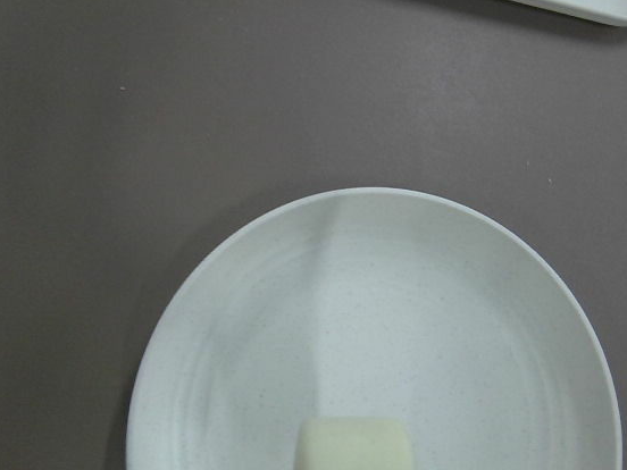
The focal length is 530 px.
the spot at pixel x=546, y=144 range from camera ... 28.5 cm
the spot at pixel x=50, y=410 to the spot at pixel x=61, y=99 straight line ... 14.6 cm
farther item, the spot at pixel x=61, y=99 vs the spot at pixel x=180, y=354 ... the spot at pixel x=61, y=99
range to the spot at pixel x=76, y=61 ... 26.7 cm
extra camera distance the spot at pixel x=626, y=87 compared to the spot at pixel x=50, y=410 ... 7.7 cm
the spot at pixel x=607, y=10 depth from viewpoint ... 30.0 cm
